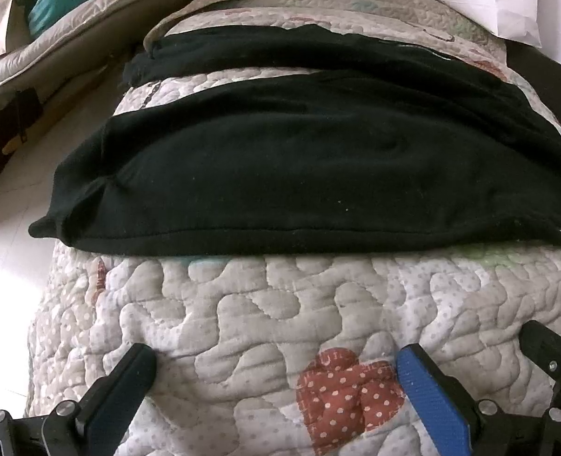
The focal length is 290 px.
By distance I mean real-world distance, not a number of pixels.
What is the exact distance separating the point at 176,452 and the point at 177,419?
14 millimetres

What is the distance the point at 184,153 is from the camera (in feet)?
0.524

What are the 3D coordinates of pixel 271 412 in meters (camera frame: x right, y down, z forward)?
(-0.003, 0.065, 0.087)

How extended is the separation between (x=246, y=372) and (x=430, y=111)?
0.239 meters

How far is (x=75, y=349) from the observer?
0.339 feet

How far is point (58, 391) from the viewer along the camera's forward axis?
0.096 meters

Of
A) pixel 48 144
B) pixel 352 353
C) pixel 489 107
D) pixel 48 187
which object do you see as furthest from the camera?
pixel 48 144

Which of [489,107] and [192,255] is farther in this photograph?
[489,107]

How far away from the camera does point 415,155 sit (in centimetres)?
16.8

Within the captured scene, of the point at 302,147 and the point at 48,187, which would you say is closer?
the point at 302,147

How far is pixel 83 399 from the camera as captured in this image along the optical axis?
6.0 cm

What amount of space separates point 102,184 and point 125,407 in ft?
0.396

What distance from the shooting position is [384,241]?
0.413 feet

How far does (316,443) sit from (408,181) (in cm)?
14.1

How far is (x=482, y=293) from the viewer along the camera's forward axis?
11.4 cm

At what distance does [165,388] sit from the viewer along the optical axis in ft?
0.301

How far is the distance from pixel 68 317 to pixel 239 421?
104mm

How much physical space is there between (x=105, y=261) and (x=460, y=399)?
6.38 inches

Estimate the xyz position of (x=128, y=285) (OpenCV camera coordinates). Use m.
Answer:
(-0.071, 0.025, 0.118)

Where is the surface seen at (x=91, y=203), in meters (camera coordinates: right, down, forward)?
(-0.103, -0.016, 0.132)

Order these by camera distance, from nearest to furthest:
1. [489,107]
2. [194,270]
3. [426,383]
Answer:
[426,383] → [194,270] → [489,107]

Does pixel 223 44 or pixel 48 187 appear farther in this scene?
pixel 48 187

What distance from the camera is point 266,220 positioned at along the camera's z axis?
130 mm
